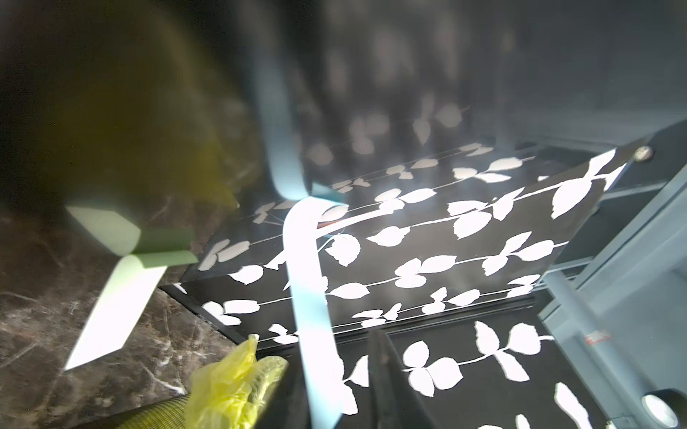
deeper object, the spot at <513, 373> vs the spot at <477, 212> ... The spot at <513, 373>.
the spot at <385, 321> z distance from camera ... 81.2 centimeters.
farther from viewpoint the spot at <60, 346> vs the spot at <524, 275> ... The spot at <524, 275>.
